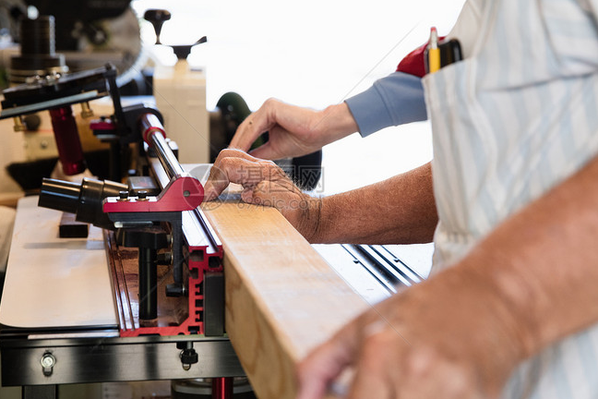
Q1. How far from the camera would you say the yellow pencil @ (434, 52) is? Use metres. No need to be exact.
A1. 1.5

